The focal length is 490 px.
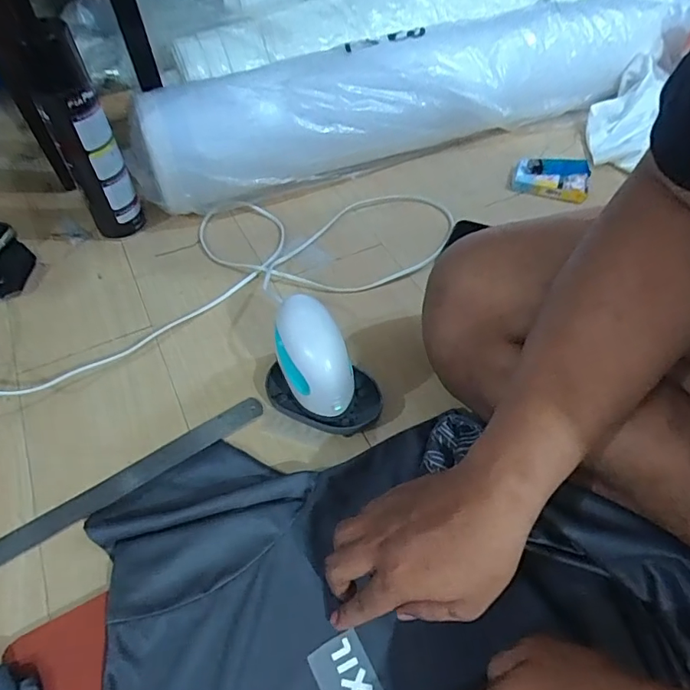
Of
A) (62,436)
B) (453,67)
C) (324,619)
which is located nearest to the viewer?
(324,619)

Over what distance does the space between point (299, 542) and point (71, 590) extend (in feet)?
0.632

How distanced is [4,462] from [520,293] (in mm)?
494

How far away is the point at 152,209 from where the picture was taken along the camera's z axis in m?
0.674

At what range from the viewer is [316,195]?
2.365 ft

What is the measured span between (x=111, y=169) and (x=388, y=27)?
441mm

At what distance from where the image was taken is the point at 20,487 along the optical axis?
0.437m

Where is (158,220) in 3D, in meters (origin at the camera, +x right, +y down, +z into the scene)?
(-0.257, -0.170, 0.677)

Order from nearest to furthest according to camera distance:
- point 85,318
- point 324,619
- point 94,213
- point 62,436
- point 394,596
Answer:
point 394,596 → point 324,619 → point 62,436 → point 85,318 → point 94,213

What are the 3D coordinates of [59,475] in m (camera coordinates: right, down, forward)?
(-0.273, 0.125, 0.448)

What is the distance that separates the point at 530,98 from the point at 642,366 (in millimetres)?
585

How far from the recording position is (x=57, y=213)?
0.699 m

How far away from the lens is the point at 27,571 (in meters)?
0.391

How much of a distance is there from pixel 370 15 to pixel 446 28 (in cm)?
11.9

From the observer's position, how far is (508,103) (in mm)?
756

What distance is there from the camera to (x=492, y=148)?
0.799m

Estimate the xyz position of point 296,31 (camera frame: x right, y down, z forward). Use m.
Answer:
(-0.071, -0.450, 0.741)

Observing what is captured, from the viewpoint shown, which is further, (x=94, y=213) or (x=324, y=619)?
(x=94, y=213)

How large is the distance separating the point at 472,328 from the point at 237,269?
1.082 ft

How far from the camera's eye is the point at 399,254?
65.2 centimetres

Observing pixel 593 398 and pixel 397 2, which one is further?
pixel 397 2

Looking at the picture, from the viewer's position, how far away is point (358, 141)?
0.692 metres
